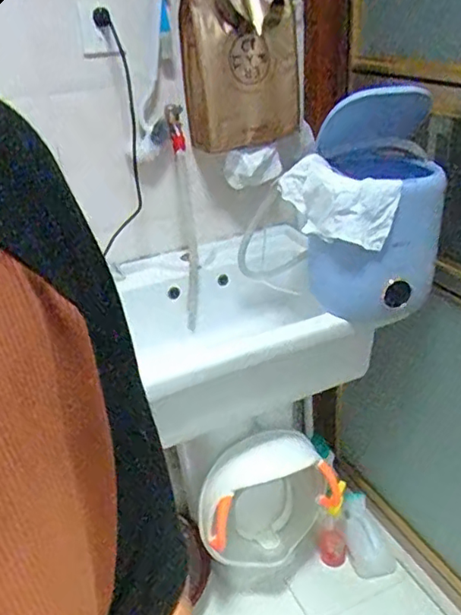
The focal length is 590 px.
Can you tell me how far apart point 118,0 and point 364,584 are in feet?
4.740

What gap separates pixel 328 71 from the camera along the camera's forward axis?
1306 mm

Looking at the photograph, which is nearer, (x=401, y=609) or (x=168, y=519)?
(x=168, y=519)

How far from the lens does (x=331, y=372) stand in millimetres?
1165

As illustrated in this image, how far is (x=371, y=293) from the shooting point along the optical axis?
110.9 centimetres

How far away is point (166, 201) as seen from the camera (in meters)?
1.362

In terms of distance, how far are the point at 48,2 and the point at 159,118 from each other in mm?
302

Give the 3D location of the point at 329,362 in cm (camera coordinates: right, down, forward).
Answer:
(19.5, 11.0, 116.1)

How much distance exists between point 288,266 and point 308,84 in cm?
43.1

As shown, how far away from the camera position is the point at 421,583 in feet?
4.739

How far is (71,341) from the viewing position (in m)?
0.248

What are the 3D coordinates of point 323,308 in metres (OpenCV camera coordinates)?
(0.196, 0.002, 1.242)

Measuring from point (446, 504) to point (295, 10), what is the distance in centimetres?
132.5

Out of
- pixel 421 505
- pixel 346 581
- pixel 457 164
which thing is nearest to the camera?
pixel 457 164

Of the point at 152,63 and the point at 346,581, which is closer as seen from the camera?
the point at 152,63

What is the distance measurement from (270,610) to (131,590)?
1.323 m

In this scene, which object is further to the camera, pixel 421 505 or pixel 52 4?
pixel 421 505

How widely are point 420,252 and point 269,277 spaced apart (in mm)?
410

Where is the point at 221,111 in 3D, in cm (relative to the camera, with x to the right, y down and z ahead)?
(-1.9, -41.1, 125.8)

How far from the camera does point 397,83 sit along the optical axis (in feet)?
3.552

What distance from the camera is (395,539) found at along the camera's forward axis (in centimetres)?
155.2

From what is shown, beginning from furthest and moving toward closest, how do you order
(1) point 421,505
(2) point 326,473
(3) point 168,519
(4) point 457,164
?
(1) point 421,505 > (2) point 326,473 > (4) point 457,164 > (3) point 168,519

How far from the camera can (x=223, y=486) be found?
1.249 m
